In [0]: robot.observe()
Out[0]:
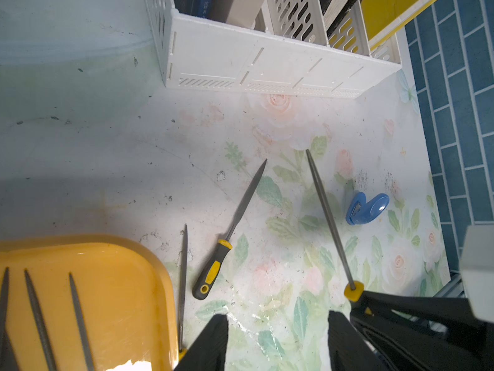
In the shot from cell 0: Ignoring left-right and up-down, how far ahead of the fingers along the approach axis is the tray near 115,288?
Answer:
71 mm
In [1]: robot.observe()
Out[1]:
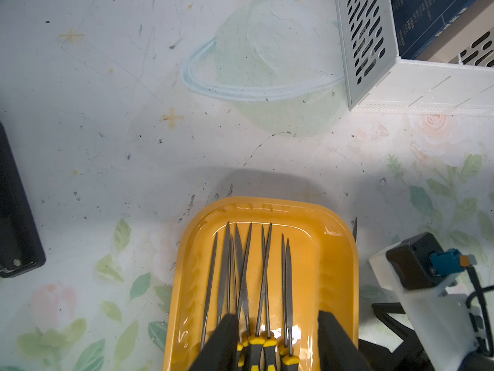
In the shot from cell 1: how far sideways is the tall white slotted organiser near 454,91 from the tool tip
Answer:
Right 232 mm
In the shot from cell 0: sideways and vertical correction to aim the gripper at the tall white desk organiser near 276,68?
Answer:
Left 1 mm and up 104 mm
